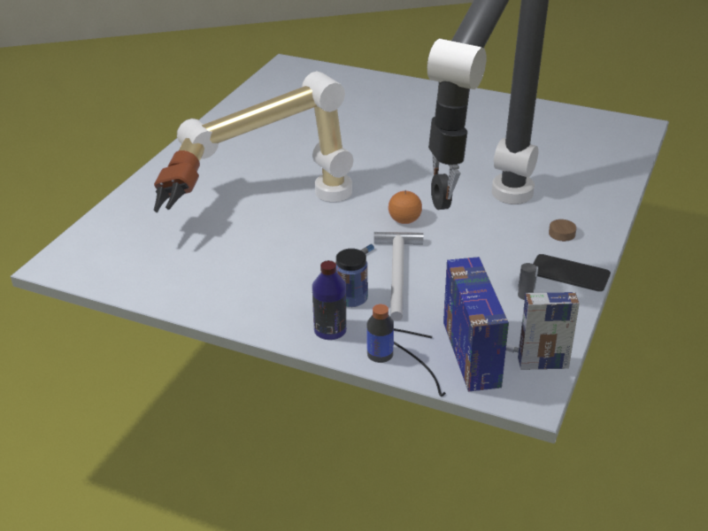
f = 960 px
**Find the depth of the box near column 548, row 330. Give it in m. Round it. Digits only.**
1.8

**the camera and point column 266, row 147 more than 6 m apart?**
no

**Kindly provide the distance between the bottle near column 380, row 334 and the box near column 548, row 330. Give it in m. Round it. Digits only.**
0.3

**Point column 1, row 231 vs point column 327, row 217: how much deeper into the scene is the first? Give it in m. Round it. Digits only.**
1.2

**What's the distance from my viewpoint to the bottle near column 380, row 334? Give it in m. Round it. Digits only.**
1.8

